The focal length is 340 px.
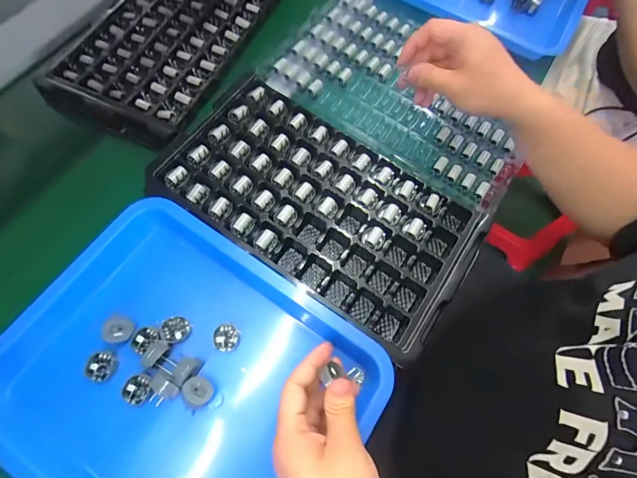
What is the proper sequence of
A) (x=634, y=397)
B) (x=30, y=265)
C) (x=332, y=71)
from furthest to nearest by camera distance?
(x=30, y=265)
(x=332, y=71)
(x=634, y=397)

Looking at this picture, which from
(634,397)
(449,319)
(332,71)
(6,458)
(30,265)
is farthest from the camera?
(30,265)

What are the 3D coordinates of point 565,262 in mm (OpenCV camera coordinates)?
(688, 67, 955)

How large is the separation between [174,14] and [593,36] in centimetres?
87.4

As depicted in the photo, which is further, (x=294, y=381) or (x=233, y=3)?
(x=233, y=3)

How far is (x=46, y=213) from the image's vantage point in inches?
42.75

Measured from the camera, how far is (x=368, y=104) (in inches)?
18.42

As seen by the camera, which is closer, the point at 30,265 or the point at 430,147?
the point at 430,147

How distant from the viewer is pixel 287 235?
1.239 ft

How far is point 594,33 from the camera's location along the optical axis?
0.777m

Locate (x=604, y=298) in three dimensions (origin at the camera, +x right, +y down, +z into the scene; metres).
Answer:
(0.235, 0.049, 0.282)

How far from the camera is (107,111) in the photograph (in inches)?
17.48

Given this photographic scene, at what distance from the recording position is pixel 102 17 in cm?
49.8

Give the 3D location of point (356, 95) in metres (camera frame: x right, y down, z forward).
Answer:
(0.052, -0.199, 0.473)

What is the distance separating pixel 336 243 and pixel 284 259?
64 millimetres

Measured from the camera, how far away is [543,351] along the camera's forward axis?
0.318 meters

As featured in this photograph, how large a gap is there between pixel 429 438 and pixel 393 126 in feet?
1.273

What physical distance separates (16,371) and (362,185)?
400mm

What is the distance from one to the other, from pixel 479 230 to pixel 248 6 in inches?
18.58

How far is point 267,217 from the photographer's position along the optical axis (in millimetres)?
384

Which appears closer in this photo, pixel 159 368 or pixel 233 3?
pixel 159 368

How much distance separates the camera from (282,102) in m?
0.443

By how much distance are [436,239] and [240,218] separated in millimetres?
233
